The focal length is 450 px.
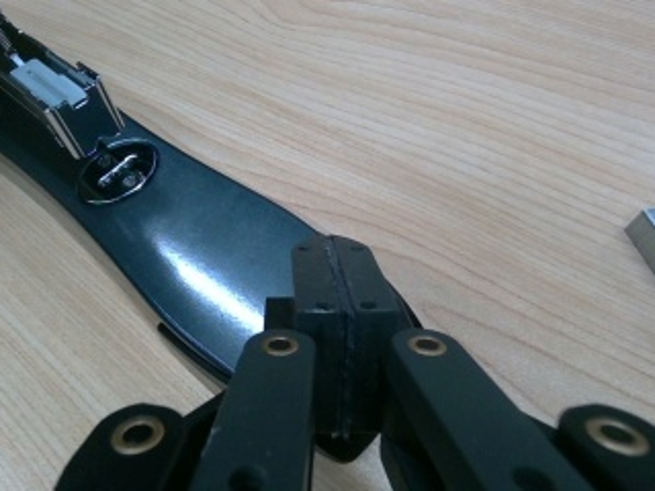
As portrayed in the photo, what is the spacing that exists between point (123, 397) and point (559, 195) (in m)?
0.147

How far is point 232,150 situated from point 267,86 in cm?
3.7

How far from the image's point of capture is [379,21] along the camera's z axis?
8.14 inches

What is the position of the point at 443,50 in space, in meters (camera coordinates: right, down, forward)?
(0.049, -0.083, 0.194)

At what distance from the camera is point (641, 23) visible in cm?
20.0

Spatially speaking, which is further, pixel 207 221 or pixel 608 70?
pixel 608 70

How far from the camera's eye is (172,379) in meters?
0.119

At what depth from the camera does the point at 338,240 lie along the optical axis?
9.4 centimetres

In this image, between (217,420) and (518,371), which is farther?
(518,371)

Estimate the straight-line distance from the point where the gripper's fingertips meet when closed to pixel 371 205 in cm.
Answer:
4.5

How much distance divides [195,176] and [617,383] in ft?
0.423

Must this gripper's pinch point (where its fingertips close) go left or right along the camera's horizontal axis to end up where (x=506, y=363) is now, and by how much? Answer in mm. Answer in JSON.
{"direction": "right", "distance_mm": 48}

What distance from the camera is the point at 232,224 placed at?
127 mm

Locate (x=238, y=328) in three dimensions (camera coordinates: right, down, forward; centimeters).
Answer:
(-2.2, 2.1, 11.0)

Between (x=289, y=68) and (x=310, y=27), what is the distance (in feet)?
0.102

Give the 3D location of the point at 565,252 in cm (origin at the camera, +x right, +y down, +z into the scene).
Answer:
(7.1, 0.2, 13.9)

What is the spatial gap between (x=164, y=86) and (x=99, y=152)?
64mm

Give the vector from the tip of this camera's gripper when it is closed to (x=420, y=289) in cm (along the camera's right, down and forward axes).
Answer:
(2.8, 0.6, 2.0)

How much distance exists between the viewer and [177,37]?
205 mm

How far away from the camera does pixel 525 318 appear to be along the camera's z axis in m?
0.128

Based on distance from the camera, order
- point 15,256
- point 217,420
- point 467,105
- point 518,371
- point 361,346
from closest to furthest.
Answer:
point 217,420 < point 361,346 < point 518,371 < point 15,256 < point 467,105

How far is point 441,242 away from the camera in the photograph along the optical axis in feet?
0.464

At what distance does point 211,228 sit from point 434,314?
0.068 m

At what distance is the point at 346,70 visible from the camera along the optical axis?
0.617 feet

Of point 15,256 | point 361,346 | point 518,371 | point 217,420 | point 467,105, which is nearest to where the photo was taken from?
point 217,420

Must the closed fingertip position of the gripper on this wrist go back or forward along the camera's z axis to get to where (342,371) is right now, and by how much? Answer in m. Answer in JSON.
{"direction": "back", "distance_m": 0.039}
